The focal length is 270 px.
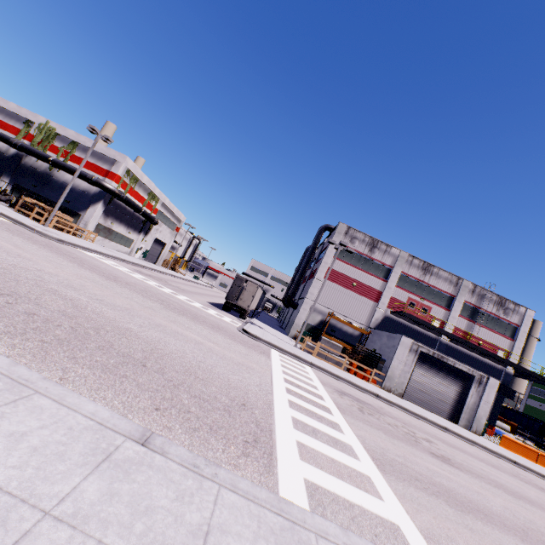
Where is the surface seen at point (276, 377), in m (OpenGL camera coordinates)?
(0.16, -4.31, -11.18)

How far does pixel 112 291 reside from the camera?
41.4 ft

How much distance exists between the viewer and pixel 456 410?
23234 mm

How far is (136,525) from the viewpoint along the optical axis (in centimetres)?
243

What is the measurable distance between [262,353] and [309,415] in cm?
666

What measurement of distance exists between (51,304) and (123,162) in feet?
100

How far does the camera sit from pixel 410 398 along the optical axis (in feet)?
76.4

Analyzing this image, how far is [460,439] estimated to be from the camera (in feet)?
58.5

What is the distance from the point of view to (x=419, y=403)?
2325cm

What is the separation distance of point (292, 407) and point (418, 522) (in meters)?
3.93

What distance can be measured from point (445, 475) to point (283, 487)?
7856 millimetres

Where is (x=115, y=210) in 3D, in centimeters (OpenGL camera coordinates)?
(-2004, 787, -3475)

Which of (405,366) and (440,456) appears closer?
(440,456)

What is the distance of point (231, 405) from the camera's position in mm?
6496

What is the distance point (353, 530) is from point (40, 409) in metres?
4.72

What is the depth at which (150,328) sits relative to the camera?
9664mm

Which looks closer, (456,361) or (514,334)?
(456,361)

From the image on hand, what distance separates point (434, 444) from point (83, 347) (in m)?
15.2

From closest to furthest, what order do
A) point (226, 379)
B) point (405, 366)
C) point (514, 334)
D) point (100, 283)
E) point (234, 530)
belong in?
point (234, 530)
point (226, 379)
point (100, 283)
point (405, 366)
point (514, 334)

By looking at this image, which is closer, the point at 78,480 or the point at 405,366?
the point at 78,480

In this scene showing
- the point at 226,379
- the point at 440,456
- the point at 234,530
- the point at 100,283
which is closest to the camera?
the point at 234,530

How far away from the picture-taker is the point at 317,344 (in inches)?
914

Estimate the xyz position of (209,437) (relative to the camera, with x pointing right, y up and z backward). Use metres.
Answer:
(-1.12, -2.90, -4.79)
